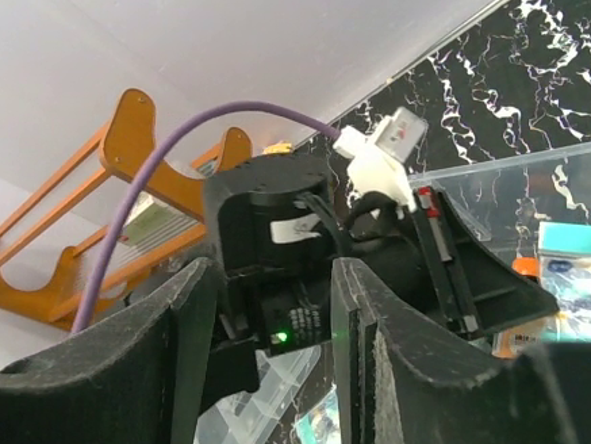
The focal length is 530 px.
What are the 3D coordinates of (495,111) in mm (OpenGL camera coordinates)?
(224, 123, -587)

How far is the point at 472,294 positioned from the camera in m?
0.348

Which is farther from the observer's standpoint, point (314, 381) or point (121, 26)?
point (121, 26)

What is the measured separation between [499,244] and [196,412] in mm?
440

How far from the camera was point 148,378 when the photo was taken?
8.5 cm

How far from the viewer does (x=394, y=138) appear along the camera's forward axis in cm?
35.0

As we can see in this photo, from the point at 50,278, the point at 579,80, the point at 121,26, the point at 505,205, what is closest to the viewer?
the point at 505,205

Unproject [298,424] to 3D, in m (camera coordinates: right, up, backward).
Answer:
(0.003, -0.217, -0.576)

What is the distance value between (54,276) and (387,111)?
0.632 meters

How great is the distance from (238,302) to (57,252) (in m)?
0.797

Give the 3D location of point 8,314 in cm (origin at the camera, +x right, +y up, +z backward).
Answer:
(-48.0, -15.5, -89.4)

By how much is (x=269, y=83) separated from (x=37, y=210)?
389 millimetres

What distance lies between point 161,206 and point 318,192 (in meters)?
0.449

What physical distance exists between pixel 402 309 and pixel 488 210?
15.44 inches

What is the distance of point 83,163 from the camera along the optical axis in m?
0.664

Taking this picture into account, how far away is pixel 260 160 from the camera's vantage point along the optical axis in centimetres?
30.0

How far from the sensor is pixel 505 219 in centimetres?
47.4

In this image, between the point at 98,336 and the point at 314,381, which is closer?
the point at 98,336

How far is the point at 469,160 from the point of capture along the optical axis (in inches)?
23.05

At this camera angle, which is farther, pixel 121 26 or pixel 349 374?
pixel 121 26

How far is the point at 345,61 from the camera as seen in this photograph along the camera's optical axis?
782mm

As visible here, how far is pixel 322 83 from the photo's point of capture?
0.815 m

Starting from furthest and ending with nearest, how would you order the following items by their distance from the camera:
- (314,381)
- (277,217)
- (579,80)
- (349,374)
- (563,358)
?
1. (314,381)
2. (579,80)
3. (277,217)
4. (349,374)
5. (563,358)
